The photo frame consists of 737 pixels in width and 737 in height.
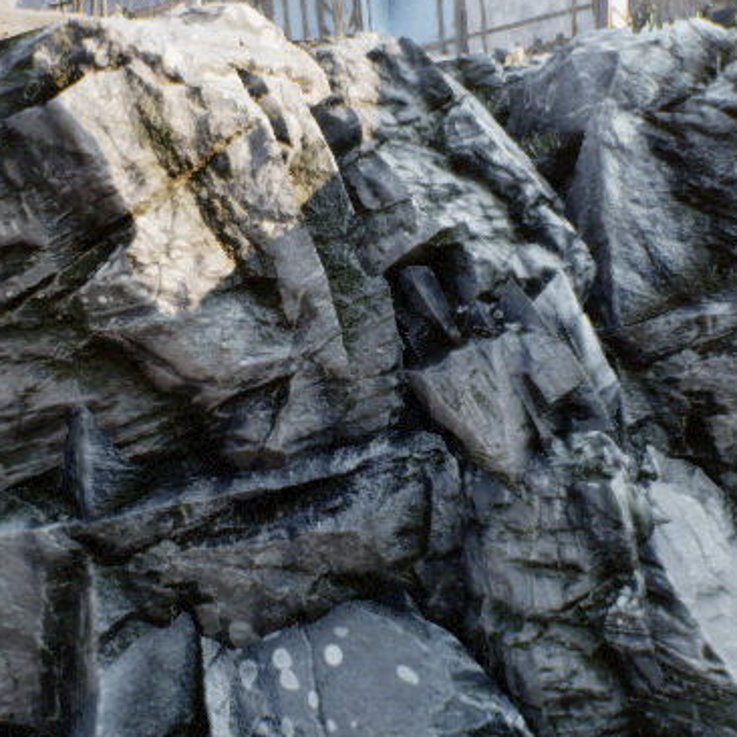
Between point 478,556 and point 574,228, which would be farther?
point 574,228

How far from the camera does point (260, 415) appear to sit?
646 cm

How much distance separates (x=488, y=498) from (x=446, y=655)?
158 centimetres

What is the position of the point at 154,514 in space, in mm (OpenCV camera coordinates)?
(-2113, 1424, 6155)

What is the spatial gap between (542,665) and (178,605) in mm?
3669

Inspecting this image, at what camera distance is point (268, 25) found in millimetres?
6778

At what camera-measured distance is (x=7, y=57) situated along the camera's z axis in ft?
18.1

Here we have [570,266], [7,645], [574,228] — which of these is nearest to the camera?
[7,645]

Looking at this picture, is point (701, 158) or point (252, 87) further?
point (701, 158)

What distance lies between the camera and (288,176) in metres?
6.44

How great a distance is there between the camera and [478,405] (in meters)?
6.46

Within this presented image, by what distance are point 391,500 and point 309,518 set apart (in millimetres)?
861

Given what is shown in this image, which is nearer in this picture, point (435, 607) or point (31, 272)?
point (31, 272)

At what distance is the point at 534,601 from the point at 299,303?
3.69 meters

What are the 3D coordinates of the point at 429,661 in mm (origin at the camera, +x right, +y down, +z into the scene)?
(571, 2863, 6427)

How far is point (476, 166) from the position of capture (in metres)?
7.49

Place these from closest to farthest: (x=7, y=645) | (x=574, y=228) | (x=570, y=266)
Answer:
(x=7, y=645) → (x=570, y=266) → (x=574, y=228)

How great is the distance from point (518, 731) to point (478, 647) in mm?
815

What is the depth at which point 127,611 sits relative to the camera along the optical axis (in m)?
6.35

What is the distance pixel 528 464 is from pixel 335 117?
4142 millimetres

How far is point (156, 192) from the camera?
229 inches

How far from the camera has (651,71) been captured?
872cm

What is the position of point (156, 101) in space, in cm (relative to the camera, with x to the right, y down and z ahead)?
(-196, -244, 571)
